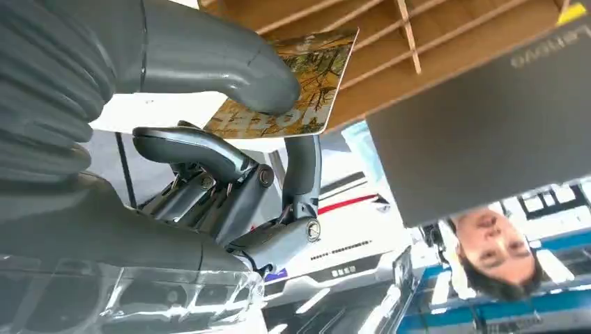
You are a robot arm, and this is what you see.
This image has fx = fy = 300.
Determine the distance from the spot at (406, 104) to the spot at (511, 184). (Unit: cm)
=> Around 12.3 cm
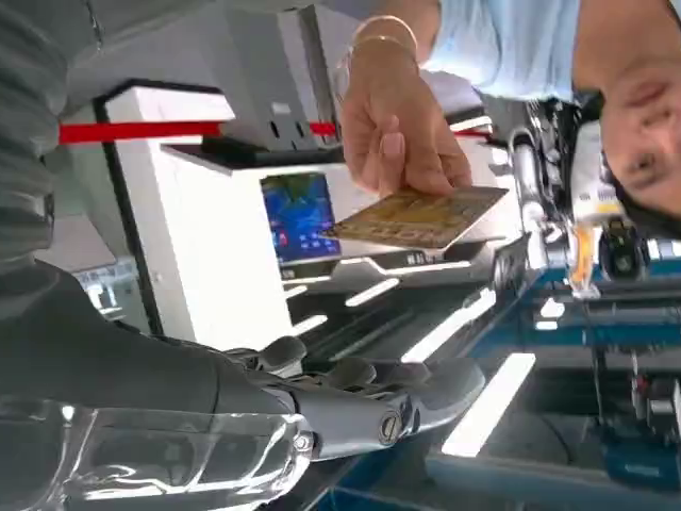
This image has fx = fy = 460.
Determine the distance from the spot at (543, 127) to the spot at (542, 190). (Unit: cm)
=> Around 23.4 cm
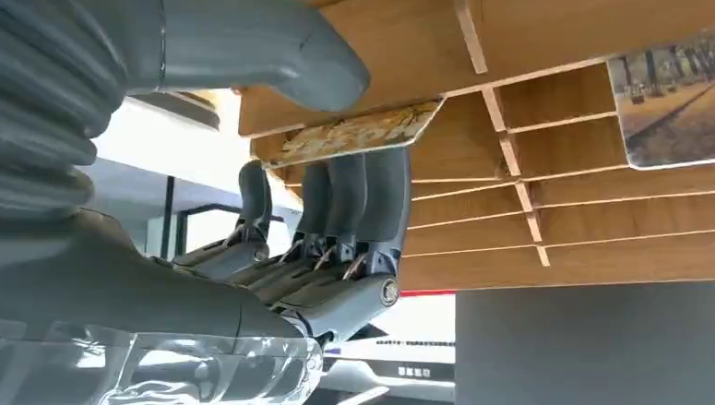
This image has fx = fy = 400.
Determine the distance from the spot at (580, 83) to the spot at (551, 101). (Unit: cm)
=> Around 1.1 cm
